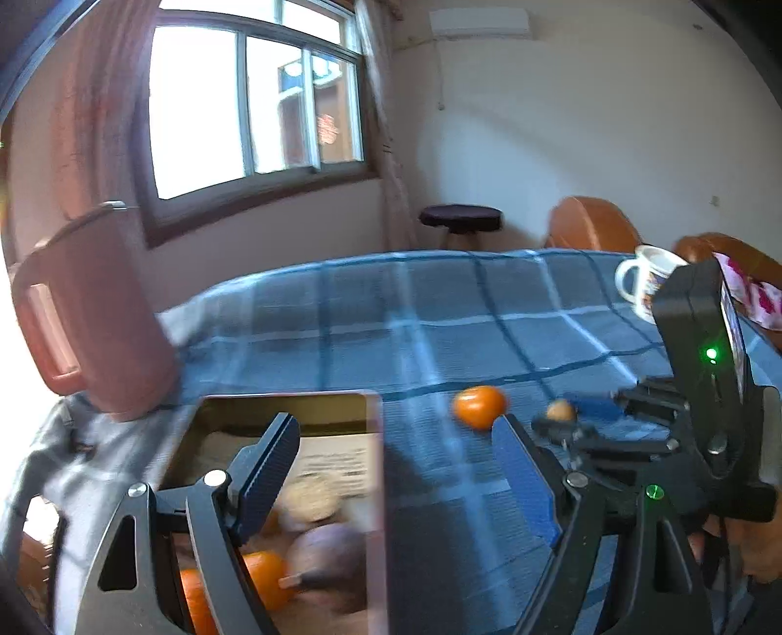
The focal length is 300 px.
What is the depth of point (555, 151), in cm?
176.2
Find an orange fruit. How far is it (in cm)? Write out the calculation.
Location: (476, 406)
Opposite edges: (452, 407), (507, 407)
Span in the image = 507 − 452 = 55 px
True span ≈ 4.2 cm
Distance = focal length × true span / span in the image = 300 × 4.2 / 55 = 22.9 cm
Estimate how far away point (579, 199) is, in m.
1.176
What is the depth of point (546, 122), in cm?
165.4
